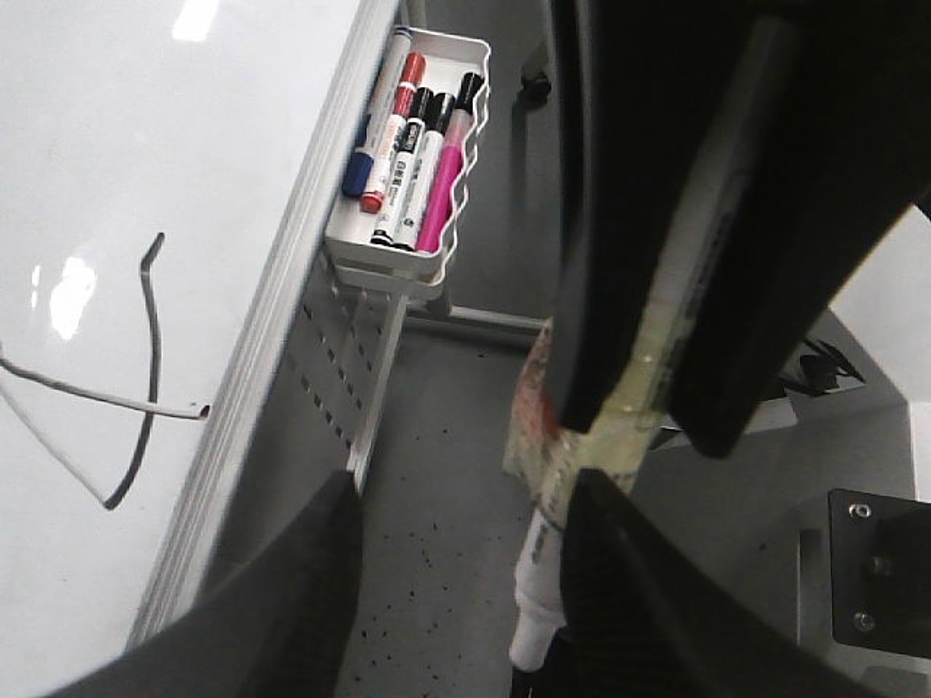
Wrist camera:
Estimate the distance between the fingertips and the marker at 370,202. Use millimetres. about 418 millimeters
Estimate the distance between the fingertips and the whiteboard at 156,117. Use millimetres. about 241 millimeters
